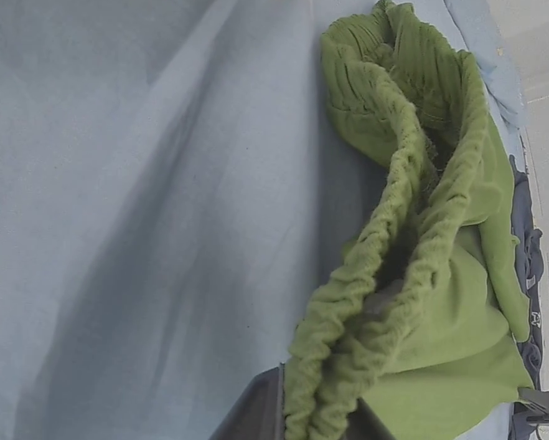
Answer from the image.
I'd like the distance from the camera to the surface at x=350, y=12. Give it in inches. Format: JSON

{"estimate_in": 7.6}

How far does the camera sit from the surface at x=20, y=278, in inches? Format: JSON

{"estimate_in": 2.5}

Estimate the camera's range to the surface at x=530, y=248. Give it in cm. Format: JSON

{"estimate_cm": 68.1}

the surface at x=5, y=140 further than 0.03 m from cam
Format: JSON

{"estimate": true}

